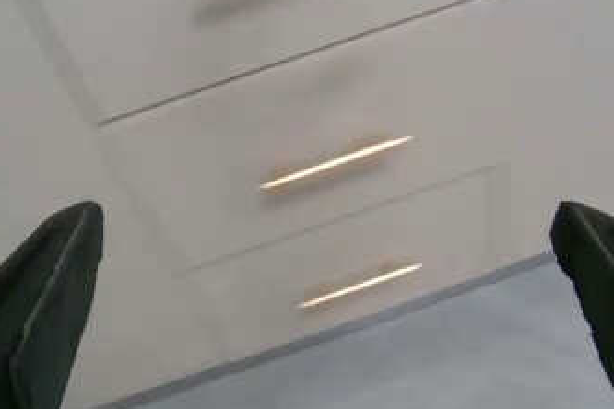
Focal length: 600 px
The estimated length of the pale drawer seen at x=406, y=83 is 0.409 meters.
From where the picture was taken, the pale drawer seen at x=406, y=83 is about 0.618 meters away.
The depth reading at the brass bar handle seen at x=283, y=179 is 0.656 meters.
